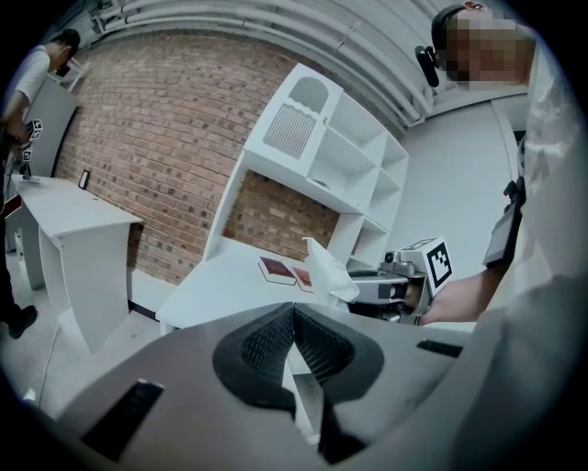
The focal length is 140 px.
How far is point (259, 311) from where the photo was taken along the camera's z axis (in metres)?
0.089

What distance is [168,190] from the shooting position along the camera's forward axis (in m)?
0.669

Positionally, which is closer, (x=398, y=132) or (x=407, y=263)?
(x=407, y=263)

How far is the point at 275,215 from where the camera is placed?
35.45 inches

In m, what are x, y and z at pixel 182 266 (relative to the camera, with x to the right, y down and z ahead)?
(-0.739, 0.206, 0.769)

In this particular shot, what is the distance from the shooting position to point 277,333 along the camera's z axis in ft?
0.261

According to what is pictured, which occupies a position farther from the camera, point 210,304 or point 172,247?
point 172,247

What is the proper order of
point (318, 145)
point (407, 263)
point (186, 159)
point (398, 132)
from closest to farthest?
point (407, 263), point (318, 145), point (186, 159), point (398, 132)

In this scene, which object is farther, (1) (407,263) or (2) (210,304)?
(2) (210,304)

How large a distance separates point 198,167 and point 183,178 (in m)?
0.119

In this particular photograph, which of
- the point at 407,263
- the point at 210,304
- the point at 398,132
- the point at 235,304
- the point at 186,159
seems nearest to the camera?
the point at 407,263

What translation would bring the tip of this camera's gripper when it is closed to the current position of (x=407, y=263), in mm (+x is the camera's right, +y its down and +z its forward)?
(158, -12, 57)

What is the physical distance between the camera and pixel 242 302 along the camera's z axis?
403 mm

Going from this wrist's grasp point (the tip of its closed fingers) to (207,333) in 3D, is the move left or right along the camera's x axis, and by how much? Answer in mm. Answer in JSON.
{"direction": "left", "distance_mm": 51}

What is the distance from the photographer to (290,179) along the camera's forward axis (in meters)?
0.699

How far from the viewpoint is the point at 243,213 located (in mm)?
837

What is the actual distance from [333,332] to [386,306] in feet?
0.531

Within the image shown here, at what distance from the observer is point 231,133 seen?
730 mm

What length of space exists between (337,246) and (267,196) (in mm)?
556

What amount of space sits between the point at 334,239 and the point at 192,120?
1.252 metres

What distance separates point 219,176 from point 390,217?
116.6cm

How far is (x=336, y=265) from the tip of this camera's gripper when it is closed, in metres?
0.072

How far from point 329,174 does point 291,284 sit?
750mm

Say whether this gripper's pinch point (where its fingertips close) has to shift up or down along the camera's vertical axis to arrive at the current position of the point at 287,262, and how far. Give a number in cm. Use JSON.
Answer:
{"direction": "down", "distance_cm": 13.0}

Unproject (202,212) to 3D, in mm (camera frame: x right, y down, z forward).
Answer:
(-562, -144, 764)

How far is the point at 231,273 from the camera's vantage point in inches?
21.77

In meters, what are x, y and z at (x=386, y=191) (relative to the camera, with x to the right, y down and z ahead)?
(0.711, -0.335, 0.927)
